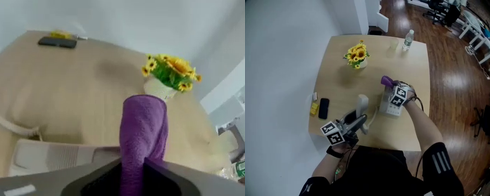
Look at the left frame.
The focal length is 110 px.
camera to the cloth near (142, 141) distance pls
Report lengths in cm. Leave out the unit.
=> 9.7
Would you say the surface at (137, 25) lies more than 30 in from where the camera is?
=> no
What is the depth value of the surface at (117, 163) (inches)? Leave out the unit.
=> 3.3
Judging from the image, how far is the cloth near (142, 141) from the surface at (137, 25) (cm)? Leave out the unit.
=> 67.2
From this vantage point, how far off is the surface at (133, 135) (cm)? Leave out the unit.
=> 10.0
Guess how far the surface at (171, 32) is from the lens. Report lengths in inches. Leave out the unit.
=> 24.0
